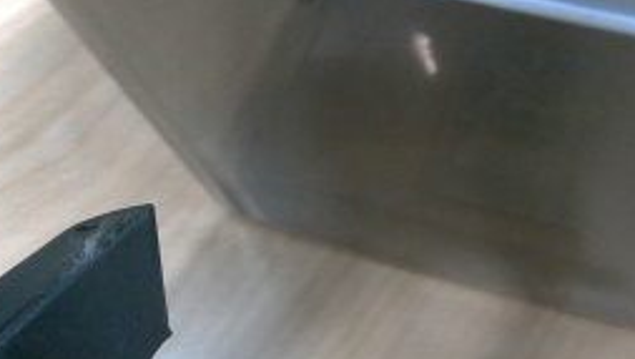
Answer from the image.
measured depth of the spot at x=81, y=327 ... 70 millimetres
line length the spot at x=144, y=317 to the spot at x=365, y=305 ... 85 millimetres
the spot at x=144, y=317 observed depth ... 84 millimetres
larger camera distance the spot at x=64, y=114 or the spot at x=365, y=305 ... the spot at x=64, y=114
